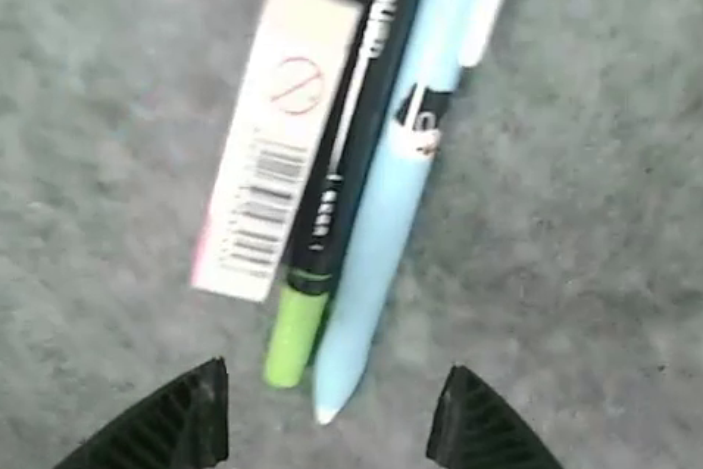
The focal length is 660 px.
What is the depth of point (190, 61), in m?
0.129
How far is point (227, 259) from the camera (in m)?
0.129
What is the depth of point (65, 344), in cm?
16.0
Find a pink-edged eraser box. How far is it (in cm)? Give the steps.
Pixel: (271, 163)
Edge pixels: (229, 129), (315, 152)
Apparent span = sqrt((315 - 229)**2 + (152 - 129)**2) = 89 px
Actual span ~ 1.6 cm
Distance = focal length * actual span / apparent span = 660 * 1.6 / 89 = 11.9 cm
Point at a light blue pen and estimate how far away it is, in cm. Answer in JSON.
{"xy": [406, 177], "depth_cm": 12.8}
